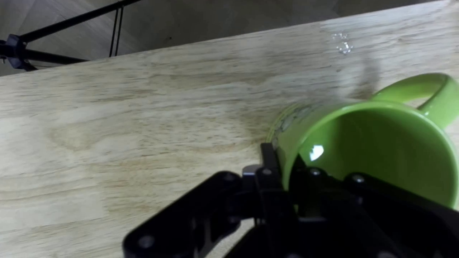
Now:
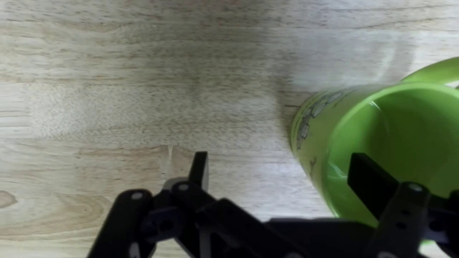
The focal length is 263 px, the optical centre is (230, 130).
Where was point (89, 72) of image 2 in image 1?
hidden
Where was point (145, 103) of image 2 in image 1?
hidden
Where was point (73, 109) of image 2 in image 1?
hidden
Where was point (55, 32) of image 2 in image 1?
[189, 160]
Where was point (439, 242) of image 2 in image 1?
on the gripper
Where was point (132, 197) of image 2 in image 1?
on the gripper
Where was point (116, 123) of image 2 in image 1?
hidden
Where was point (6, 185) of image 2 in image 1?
out of view
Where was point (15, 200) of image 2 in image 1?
out of view
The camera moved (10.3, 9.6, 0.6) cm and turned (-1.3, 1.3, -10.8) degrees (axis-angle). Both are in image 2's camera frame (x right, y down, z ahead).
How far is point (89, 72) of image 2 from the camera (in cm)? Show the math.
In image 1: hidden, so can't triangulate
Depth by eye: about 22.6 cm
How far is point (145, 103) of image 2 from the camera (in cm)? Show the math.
In image 1: hidden, so can't triangulate
Depth by eye: about 22.8 cm
